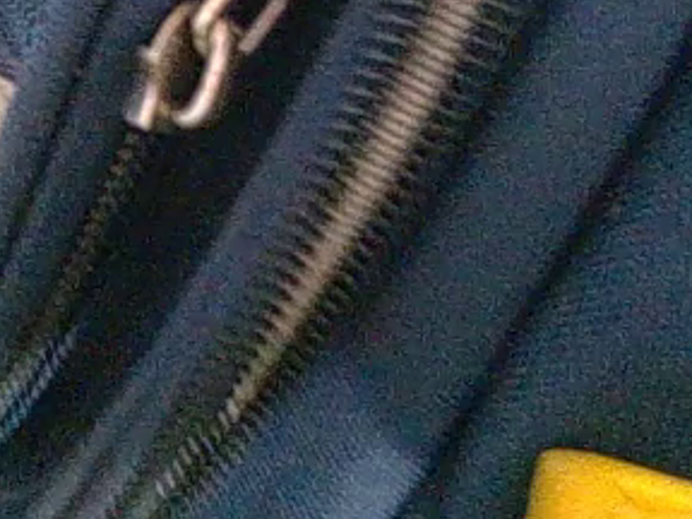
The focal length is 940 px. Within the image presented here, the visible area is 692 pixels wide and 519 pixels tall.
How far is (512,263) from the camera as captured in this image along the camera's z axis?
87 millimetres

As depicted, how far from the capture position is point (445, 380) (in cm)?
9.3

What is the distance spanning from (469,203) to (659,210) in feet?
0.052

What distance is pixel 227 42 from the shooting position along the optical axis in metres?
0.084

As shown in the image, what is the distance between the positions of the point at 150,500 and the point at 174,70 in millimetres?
44

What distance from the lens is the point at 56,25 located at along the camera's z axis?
0.280 feet

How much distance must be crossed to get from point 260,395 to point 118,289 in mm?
21

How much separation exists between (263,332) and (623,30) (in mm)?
41

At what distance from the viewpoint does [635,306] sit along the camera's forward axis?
0.087 meters

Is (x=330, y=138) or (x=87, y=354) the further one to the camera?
(x=87, y=354)

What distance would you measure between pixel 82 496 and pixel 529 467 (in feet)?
0.151

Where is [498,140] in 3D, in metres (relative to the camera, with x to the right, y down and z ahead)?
(0.013, -0.011, 0.084)

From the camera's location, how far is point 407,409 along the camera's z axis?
9.6 cm

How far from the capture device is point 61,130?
0.090m

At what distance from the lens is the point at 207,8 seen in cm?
8.2

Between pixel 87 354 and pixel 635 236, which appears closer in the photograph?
pixel 635 236

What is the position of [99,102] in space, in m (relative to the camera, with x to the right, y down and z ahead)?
(-0.024, -0.015, 0.089)

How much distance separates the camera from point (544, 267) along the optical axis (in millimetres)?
87

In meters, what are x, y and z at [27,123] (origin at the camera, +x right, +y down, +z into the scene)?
(-0.031, -0.013, 0.089)
